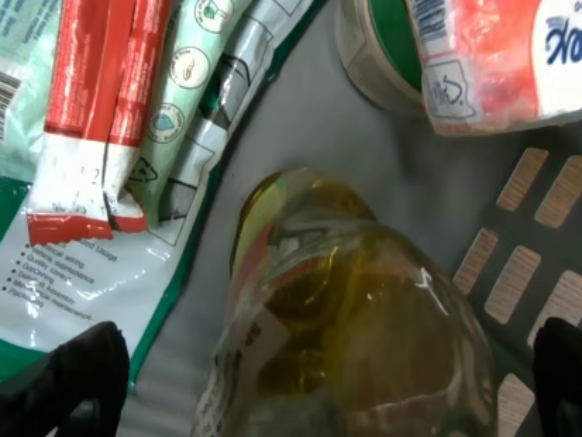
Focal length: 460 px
Relative to the gripper's current aim, how far over and up or down is the green lid? Right 1.7 cm and up 5.6 cm.
How far must the end effector move forward until its tips are level with the green lid? 5.6 cm.
